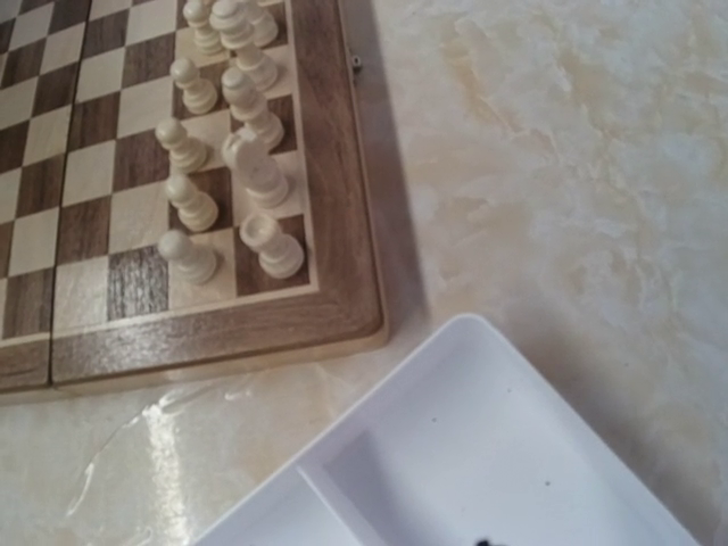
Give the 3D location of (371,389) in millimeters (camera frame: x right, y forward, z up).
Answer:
(5, 228, -46)

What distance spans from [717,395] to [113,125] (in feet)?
0.96

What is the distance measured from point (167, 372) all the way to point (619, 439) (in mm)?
178

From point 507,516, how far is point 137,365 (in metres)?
0.15

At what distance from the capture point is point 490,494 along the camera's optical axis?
0.670 ft

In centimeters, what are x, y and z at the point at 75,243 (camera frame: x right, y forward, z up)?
(-12.9, 24.8, 1.3)

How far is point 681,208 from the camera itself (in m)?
0.23

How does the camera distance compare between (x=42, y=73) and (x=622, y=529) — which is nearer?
(x=622, y=529)

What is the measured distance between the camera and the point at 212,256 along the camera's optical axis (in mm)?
229

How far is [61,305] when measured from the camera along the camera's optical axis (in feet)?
0.78

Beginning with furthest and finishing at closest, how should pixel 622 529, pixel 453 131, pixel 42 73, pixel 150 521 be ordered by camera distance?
pixel 42 73 > pixel 453 131 > pixel 150 521 > pixel 622 529

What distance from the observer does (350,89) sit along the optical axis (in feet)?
0.82

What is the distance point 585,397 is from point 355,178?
0.12m

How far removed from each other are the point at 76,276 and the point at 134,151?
6.4cm

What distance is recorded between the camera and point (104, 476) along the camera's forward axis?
236mm

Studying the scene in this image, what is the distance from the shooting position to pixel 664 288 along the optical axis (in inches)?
8.64

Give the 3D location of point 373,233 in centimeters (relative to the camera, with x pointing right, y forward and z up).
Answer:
(0.6, 23.0, 1.6)

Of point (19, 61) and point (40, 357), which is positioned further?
point (19, 61)

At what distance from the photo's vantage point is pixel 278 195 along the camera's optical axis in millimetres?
231

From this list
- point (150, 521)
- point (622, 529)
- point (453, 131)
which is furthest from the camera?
point (453, 131)

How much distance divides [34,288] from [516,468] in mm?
220

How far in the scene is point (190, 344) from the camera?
221mm

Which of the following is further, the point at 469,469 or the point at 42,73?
the point at 42,73
